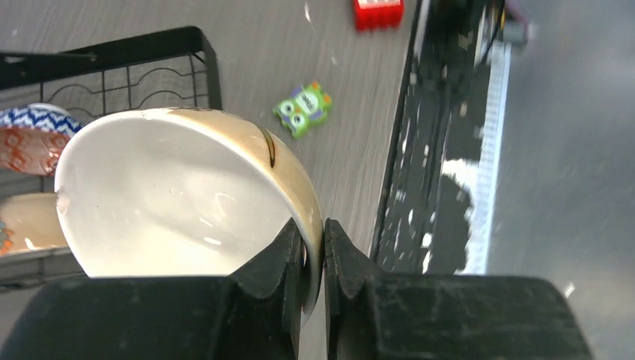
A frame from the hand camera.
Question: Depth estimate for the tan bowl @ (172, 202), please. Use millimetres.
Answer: 175 mm.

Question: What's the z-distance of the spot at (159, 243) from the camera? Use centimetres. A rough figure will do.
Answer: 18 cm.

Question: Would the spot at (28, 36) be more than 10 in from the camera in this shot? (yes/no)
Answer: Yes.

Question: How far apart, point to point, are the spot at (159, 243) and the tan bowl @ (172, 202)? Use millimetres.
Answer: 23 mm.

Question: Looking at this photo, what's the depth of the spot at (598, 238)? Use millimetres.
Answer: 380 mm.

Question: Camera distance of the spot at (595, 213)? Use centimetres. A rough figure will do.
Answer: 39 cm.

